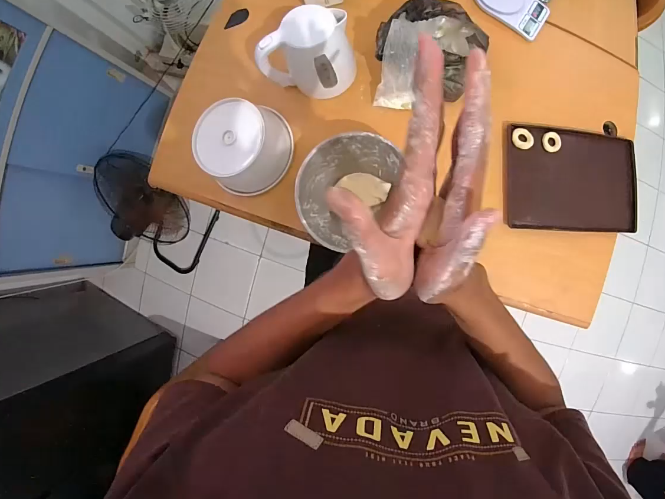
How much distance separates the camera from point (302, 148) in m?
0.804

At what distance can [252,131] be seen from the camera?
2.224 ft

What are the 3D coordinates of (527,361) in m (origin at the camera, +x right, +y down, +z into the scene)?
(0.207, 0.124, 0.338)

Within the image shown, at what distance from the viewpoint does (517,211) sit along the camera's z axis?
0.719 m

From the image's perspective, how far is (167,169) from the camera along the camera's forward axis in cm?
85.4

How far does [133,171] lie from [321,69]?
0.987m

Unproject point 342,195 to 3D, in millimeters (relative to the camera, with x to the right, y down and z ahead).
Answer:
(5, -27, 184)

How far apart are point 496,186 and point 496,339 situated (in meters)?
0.522

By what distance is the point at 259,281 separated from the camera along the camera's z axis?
154.7 cm

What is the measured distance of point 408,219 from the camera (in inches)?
8.91

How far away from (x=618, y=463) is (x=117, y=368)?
300.8 centimetres

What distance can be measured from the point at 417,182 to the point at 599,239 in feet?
2.398

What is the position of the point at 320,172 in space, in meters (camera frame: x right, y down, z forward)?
(-0.025, -0.161, 0.753)

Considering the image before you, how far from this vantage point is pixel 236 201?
81.8 cm

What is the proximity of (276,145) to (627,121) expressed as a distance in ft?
2.920

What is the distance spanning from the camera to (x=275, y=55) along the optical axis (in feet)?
2.526

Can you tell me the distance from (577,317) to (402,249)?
74.0 centimetres

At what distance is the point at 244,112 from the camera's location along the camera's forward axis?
2.183 ft
